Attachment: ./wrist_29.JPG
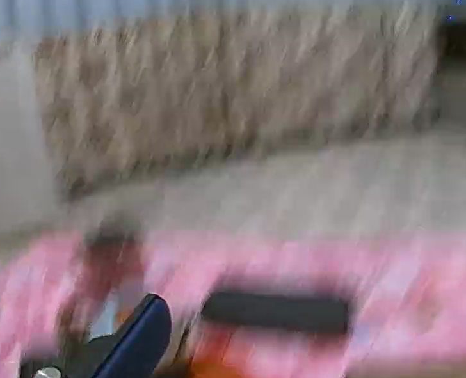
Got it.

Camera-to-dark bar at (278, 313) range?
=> About 0.38 m
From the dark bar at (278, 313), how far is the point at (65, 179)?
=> About 2.23 m
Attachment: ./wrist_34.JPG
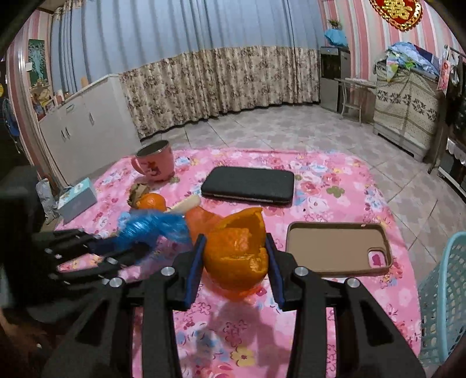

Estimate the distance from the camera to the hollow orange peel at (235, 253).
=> About 0.09 m
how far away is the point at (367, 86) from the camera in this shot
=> About 1.40 m
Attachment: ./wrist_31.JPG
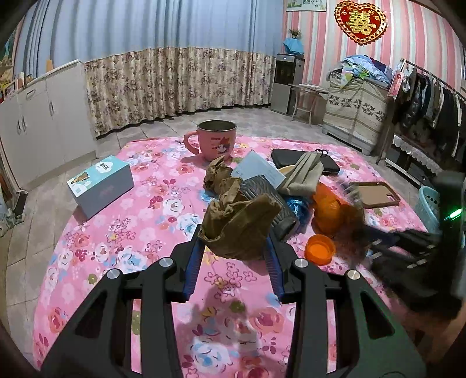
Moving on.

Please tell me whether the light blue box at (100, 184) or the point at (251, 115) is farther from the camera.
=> The point at (251, 115)
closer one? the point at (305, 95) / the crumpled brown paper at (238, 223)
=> The crumpled brown paper at (238, 223)
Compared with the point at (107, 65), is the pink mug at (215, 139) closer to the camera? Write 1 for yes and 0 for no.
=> 1
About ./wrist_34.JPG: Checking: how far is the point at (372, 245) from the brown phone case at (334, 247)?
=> About 0.06 m
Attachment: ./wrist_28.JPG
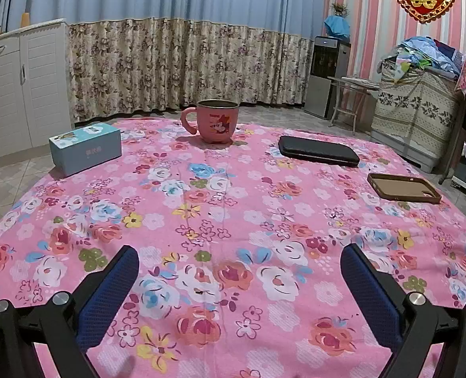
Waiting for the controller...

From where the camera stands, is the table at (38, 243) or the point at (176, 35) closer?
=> The table at (38, 243)
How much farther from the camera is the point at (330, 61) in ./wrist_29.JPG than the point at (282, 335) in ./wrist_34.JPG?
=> 2.42 m
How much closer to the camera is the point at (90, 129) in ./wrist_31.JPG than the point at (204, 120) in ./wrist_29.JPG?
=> 1.28 m
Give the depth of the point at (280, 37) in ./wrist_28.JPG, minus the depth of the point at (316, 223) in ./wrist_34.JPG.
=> 2.27 m
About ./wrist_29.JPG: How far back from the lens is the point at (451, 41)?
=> About 2.40 m
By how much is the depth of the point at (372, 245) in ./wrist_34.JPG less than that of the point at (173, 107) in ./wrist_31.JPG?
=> 1.94 m
